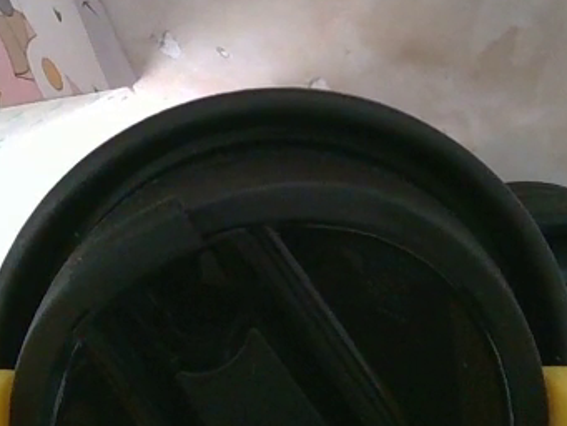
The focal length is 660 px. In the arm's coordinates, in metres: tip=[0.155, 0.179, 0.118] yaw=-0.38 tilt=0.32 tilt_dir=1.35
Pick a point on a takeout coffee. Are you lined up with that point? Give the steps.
Takeout coffee: at (275, 331)
Where the gripper would land: (279, 402)
Error right in the image ≈ 0.001 m
Error up in the image ≈ 0.017 m
Image right, in the arm's axes = (cos(yaw), sin(yaw)) = (cos(-0.38), sin(-0.38)) = (0.929, -0.371)
Image up, in the arm's axes = (-sin(yaw), cos(yaw)) = (0.371, 0.929)
Move = error right * image right + error up * image up = 0.001 * (0.929, -0.371) + 0.017 * (0.371, 0.929) = (0.007, 0.015) m
Target = tip + move = (0.155, 0.179) + (0.007, 0.015) = (0.162, 0.194) m
Distance to move = sqrt(0.007^2 + 0.015^2) = 0.017 m
Lined up (within 0.02 m)? 0.017 < 0.02, so yes
